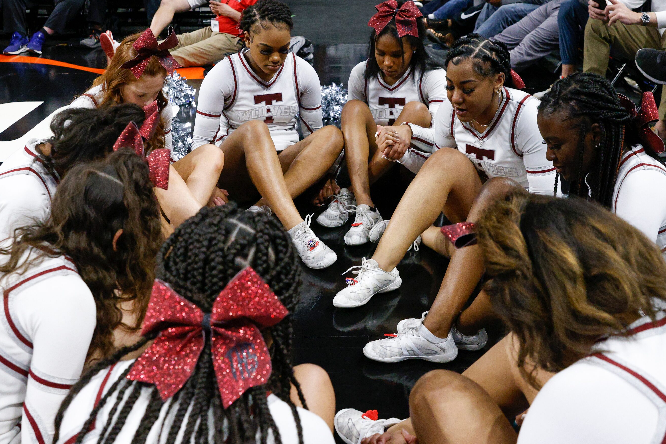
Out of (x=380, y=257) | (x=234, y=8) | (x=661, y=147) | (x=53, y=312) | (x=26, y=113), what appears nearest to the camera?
(x=53, y=312)

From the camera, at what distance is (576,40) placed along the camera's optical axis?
4.44 m

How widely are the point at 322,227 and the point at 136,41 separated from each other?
1202 mm

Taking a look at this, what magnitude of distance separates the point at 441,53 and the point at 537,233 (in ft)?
16.9

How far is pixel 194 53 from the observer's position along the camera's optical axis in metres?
5.44

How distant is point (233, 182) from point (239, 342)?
2.03 meters

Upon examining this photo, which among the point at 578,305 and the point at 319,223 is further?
the point at 319,223

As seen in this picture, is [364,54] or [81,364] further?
[364,54]

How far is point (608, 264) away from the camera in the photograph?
1.07 metres

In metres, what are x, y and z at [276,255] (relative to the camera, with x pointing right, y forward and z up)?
(-0.10, 1.10, -0.06)

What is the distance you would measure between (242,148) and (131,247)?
4.85ft

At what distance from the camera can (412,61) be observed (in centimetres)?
313

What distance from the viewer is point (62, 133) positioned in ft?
6.06

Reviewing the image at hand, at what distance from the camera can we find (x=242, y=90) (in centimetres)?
300

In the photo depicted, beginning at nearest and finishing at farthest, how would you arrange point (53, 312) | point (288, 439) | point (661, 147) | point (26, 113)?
point (288, 439) < point (53, 312) < point (661, 147) < point (26, 113)

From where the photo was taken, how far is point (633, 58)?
3924 millimetres

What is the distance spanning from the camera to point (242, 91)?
300 cm

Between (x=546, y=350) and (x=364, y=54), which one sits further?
(x=364, y=54)

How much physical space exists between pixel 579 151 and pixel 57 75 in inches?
187

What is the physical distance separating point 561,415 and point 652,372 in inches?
6.7

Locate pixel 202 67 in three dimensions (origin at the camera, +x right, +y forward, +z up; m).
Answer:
(-1.21, 5.64, 1.42)

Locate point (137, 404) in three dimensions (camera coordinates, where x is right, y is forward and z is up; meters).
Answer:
(-0.33, 1.03, -0.31)

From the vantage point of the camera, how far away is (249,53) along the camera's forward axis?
2987mm
